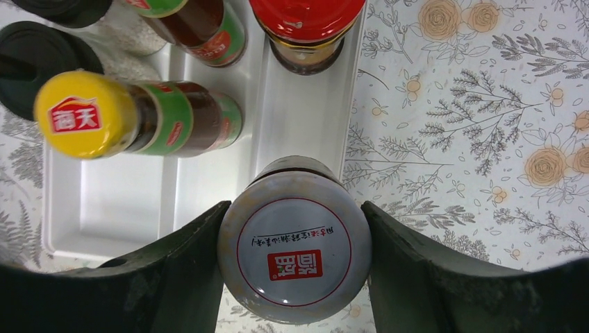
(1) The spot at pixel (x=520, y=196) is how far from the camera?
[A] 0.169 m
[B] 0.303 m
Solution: B
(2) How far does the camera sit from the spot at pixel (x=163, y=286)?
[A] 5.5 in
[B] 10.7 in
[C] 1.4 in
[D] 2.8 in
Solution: D
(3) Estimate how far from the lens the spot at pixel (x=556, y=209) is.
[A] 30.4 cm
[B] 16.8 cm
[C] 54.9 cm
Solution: A
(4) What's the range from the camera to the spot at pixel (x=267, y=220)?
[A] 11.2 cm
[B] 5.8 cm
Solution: A
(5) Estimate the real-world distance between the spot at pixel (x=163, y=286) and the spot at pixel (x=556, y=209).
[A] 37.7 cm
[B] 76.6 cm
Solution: A
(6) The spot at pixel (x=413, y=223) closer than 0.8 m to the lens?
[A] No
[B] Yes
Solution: B
